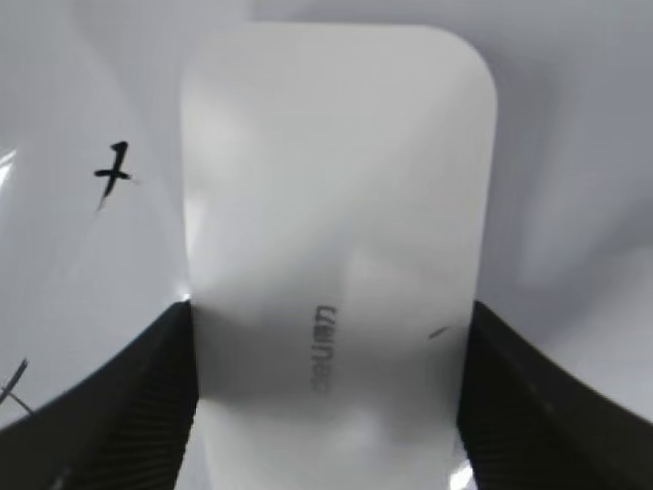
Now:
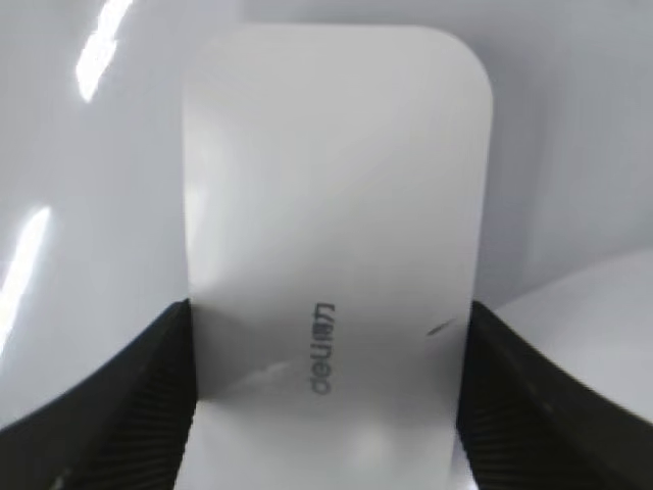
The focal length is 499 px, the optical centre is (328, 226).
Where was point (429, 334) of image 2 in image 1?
moved
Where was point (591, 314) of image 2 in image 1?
out of view
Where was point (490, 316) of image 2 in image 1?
on the gripper
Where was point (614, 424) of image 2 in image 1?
on the gripper
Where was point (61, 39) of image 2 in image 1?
out of view
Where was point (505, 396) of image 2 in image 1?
on the gripper
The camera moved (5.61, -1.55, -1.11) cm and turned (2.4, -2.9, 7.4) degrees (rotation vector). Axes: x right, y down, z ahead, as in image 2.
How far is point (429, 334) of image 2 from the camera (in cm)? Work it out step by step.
In image 1: it moved, so can't triangulate
Depth by eye ≈ 10.5 cm
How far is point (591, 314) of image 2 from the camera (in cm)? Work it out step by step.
In image 1: out of view, so can't triangulate
Depth by eye ≈ 12.6 cm
